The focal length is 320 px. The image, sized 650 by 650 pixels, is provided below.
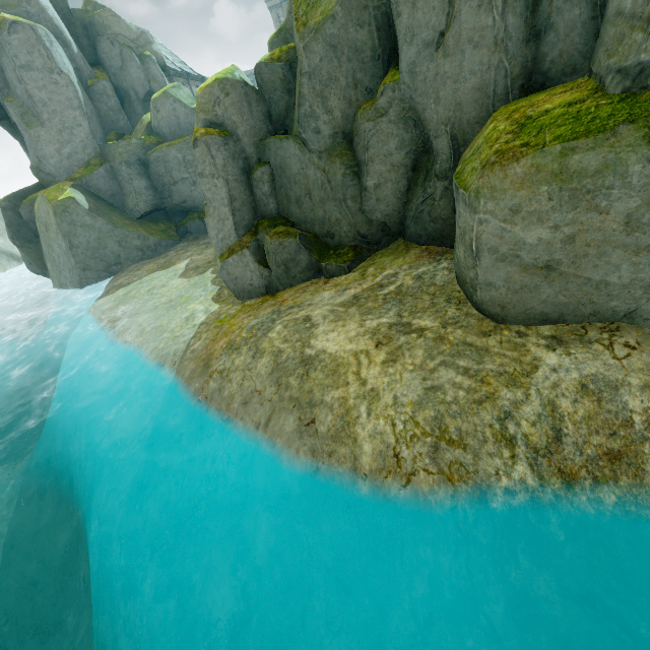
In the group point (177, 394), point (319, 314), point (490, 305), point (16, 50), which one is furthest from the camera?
point (16, 50)

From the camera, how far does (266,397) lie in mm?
6430

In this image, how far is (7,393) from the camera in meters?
21.1

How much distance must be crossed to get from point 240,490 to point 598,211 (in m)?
6.92

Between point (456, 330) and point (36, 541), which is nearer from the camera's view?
point (456, 330)

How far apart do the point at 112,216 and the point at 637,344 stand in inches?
1008

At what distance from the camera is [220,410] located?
7031 millimetres

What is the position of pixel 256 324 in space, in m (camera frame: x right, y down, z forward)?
(-1.75, -0.01, 8.30)

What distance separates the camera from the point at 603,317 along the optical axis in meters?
4.65

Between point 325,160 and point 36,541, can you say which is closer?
point 325,160

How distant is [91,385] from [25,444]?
1061 cm

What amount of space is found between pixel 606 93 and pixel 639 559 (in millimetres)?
5697

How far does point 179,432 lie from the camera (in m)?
7.58

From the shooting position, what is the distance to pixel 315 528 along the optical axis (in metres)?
5.18

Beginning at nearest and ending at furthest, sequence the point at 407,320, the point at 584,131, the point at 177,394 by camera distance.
the point at 584,131
the point at 407,320
the point at 177,394

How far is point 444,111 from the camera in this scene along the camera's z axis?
20.1 ft

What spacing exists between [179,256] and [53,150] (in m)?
10.8

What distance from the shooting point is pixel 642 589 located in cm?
377

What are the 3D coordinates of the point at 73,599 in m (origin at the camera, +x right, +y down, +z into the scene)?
(-8.52, 9.31, 11.02)

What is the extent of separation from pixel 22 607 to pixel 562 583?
1633 cm

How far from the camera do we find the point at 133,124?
2539cm

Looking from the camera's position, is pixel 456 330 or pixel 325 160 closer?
pixel 456 330

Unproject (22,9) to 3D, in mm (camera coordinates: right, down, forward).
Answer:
(-18289, -19088, 19672)
